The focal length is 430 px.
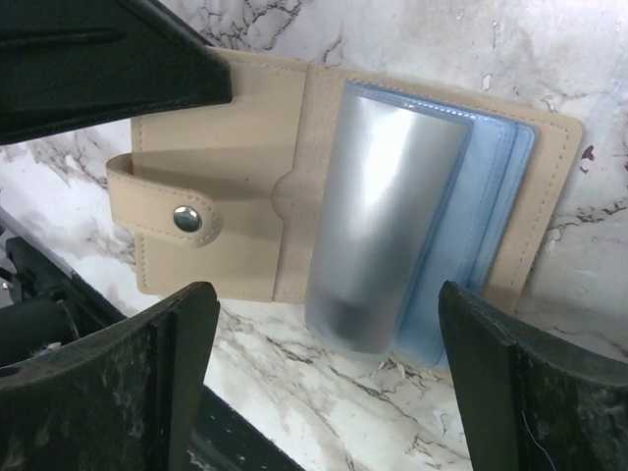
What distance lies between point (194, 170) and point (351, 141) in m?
0.057

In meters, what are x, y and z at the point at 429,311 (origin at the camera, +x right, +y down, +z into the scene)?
(0.043, 0.028, 0.154)

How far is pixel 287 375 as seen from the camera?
0.747 feet

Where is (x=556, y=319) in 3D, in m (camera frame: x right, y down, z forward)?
(0.084, 0.029, 0.141)

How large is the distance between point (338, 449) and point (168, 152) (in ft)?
0.552

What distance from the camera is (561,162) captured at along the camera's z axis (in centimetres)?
12.6

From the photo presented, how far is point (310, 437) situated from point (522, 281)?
14.8cm

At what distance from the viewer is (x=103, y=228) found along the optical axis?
0.300 metres

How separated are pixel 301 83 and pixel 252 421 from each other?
0.652 feet

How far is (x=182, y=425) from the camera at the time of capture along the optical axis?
12.0 centimetres

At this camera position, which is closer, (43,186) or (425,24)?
(425,24)

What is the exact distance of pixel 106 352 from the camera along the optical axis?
8.7 cm

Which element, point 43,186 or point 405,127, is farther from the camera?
point 43,186

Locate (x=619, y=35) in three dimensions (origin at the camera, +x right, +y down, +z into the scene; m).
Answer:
(0.086, -0.056, 0.113)

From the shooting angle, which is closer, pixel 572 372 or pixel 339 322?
pixel 572 372

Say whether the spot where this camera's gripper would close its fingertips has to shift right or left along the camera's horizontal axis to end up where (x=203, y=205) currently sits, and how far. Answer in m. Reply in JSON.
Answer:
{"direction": "left", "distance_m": 0.041}

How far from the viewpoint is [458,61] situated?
0.459 ft

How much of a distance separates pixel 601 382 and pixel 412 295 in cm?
9.7

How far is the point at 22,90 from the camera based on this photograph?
12.3 cm

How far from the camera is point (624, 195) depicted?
0.121 meters

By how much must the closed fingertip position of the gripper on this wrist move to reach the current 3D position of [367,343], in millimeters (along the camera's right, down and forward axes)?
(16, 21, 9)

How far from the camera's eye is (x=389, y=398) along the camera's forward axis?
192mm

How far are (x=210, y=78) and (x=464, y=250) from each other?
3.98 inches

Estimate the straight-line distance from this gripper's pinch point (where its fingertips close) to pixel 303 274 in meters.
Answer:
0.027

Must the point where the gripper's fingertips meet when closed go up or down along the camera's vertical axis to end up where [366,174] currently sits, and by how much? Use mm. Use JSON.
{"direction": "up", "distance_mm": 40}

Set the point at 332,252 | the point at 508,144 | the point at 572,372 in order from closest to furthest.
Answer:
the point at 572,372
the point at 508,144
the point at 332,252

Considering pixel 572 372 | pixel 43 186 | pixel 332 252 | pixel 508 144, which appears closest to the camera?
pixel 572 372
